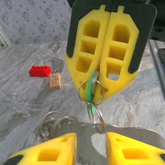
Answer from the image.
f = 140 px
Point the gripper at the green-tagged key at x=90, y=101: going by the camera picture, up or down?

up

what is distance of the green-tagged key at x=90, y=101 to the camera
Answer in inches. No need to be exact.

4in

